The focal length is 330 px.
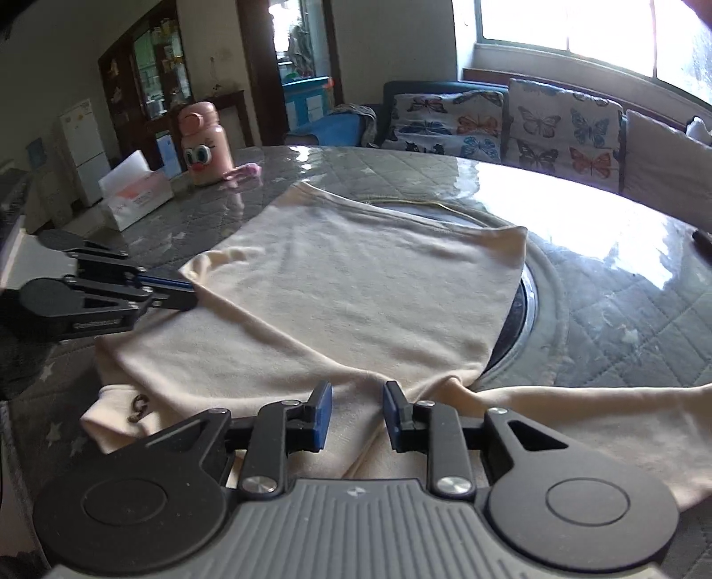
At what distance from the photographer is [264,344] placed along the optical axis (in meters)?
0.221

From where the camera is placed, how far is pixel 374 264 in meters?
0.287

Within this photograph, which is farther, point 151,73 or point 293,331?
point 151,73

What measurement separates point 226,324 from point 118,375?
0.098 metres

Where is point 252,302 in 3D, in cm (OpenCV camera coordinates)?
(-8.6, -0.5, 26.4)

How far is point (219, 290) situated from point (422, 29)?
6.586ft

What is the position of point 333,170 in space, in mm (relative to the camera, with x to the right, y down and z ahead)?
(-36, -217, 487)

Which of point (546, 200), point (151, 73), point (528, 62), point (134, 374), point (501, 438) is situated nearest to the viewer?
point (501, 438)

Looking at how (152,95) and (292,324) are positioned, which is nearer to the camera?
(292,324)

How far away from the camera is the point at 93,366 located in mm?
223

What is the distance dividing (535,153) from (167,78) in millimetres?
3618

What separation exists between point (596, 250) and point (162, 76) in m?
4.113

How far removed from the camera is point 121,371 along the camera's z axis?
0.202 m

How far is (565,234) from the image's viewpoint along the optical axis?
301 mm

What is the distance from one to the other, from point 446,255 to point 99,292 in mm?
281

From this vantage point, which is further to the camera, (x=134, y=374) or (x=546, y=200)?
(x=546, y=200)

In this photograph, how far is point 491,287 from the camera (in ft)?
0.813

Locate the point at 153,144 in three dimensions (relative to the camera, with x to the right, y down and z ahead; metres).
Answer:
(-2.544, -2.053, 3.191)

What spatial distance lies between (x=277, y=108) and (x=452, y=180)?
265.0cm

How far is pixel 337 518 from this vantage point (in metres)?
0.048

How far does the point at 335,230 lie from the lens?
1.109ft

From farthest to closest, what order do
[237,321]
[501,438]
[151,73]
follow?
1. [151,73]
2. [237,321]
3. [501,438]

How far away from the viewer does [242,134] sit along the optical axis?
250.4cm
